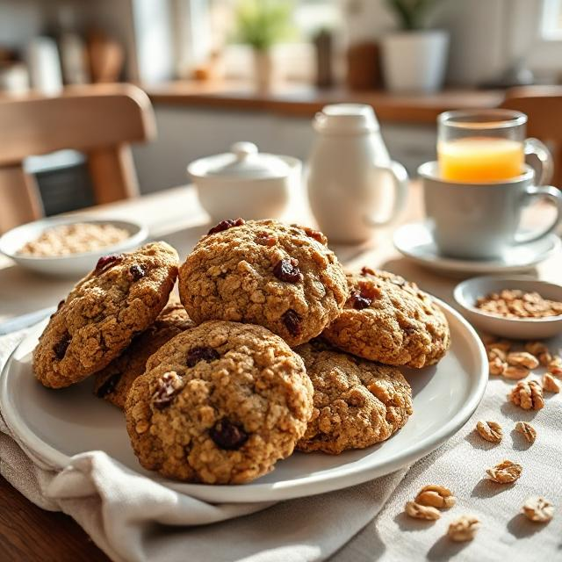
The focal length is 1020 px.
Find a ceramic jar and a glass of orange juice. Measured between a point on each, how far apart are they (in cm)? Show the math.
Ceramic jar: at (353, 174), depth ≈ 95.9 cm
Glass of orange juice: at (486, 147), depth ≈ 91.4 cm
Difference in the image plane ≈ 11.8 cm
Depth difference = 95.9 - 91.4 = 4.5 cm
Straight-line distance = √(difference in the image plane² + depth difference²) = √(11.8² + 4.5²) = 12.6 cm
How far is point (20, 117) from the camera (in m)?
1.209
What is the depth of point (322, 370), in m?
0.675
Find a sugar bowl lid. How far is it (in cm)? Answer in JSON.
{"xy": [241, 164], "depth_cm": 98.8}
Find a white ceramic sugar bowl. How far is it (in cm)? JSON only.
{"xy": [244, 183], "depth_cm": 96.7}
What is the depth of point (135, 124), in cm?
130.5
